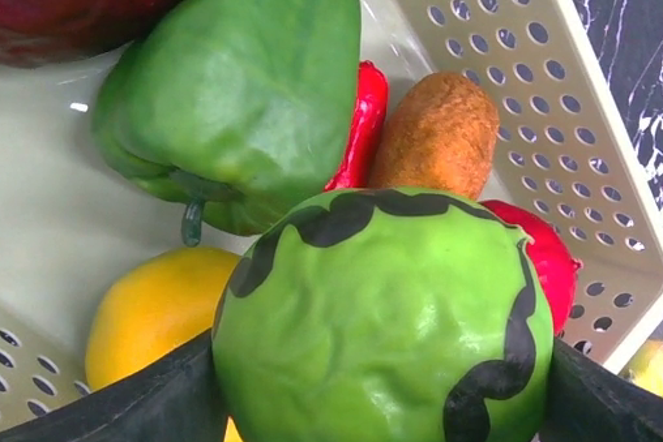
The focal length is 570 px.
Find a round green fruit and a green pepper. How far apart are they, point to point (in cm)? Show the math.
Round green fruit: pixel (370, 283), depth ≈ 10.0 cm
Green pepper: pixel (240, 86), depth ≈ 15.0 cm
Offset across the image ≈ 6.3 cm
Depth offset = 15.0 − 10.0 = 5.0 cm
Total distance = √(offset across the image² + depth offset²) = √(6.3² + 5.0²) = 8.0 cm
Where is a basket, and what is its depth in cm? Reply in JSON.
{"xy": [578, 127], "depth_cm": 21.3}
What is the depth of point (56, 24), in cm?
13.6
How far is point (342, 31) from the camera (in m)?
0.168
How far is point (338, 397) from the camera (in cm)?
9.8
